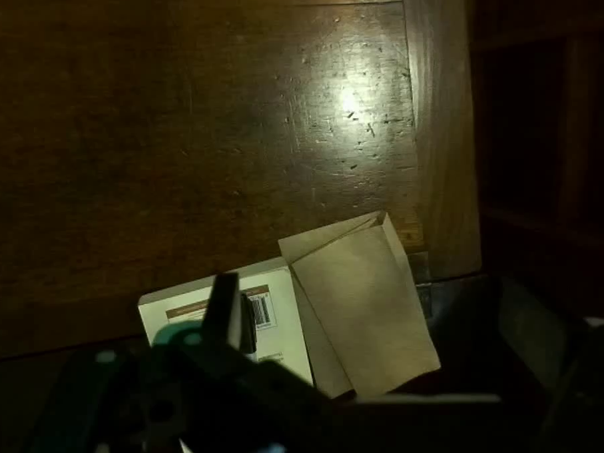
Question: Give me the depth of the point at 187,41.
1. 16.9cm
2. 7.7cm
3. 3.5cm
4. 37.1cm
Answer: 4

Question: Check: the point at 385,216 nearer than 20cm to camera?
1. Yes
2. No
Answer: 2

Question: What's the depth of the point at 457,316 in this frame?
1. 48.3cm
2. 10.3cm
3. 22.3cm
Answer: 1

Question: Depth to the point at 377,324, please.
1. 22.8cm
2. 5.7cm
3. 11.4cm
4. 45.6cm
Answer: 4

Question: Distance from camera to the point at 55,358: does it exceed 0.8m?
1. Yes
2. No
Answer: 2

